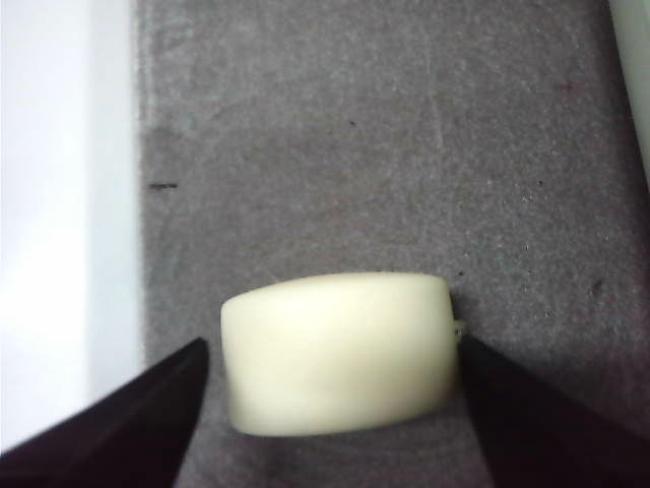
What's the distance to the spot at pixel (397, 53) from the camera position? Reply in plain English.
In camera coordinates, the spot at pixel (397, 53) has a depth of 15.6 centimeters.

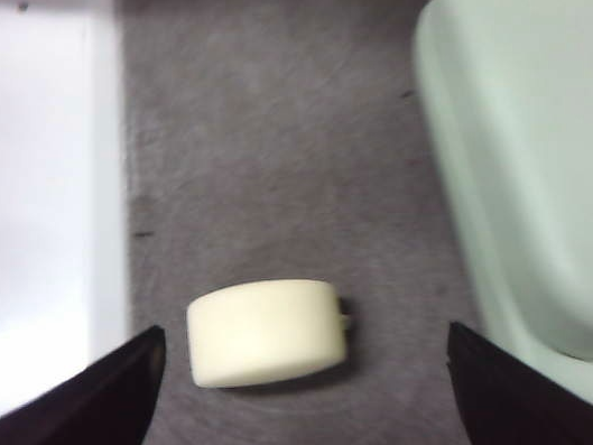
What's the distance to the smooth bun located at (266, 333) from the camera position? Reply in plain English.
In camera coordinates, the smooth bun located at (266, 333) has a depth of 19.0 centimeters.

